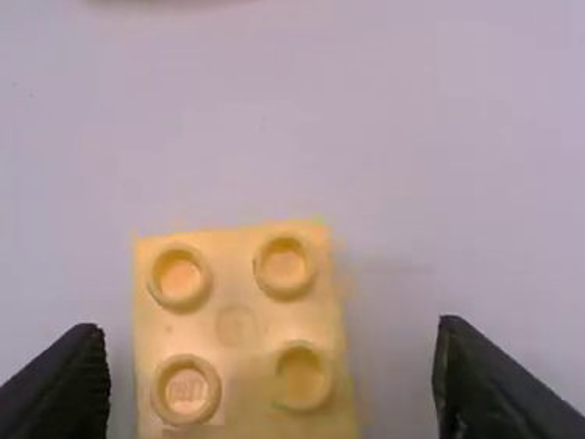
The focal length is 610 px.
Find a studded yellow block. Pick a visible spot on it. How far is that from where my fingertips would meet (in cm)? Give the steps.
Where the fingertips would meet: at (268, 356), depth ≈ 9.5 cm
Studded yellow block: at (247, 406), depth ≈ 8.6 cm
Forward = object depth − fingertip depth = 8.6 − 9.5 = -0.9 cm
Right of the fingertips ≈ -0.3 cm
Down from the fingertips ≈ 0.4 cm
Straight-line distance = √(forward² + right² + down²) = √((-0.9)² + (-0.3)² + 0.4²) = 1.0 cm
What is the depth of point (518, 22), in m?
0.138
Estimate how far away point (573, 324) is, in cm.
10.9
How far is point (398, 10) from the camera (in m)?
0.140
